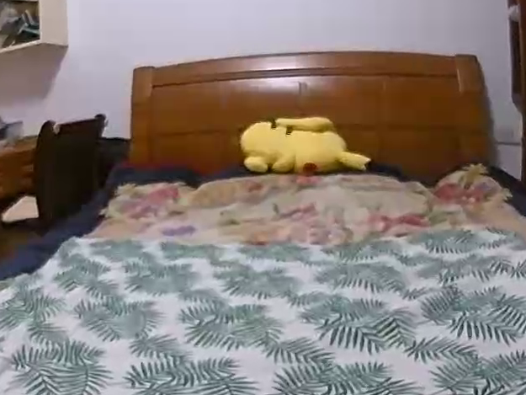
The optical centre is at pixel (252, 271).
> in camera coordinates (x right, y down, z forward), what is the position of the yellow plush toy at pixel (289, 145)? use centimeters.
(17.8, -42.7, 179.4)
